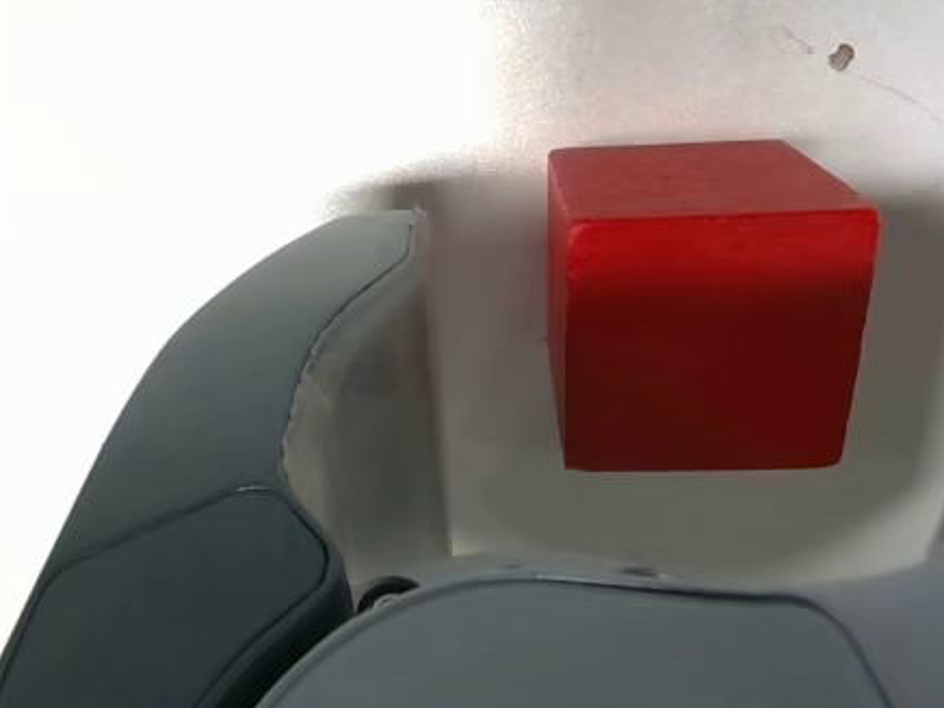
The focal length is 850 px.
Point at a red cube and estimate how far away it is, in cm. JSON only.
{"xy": [713, 265], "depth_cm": 11.3}
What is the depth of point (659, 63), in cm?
14.0
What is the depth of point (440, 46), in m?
0.141
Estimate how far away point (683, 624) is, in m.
0.058
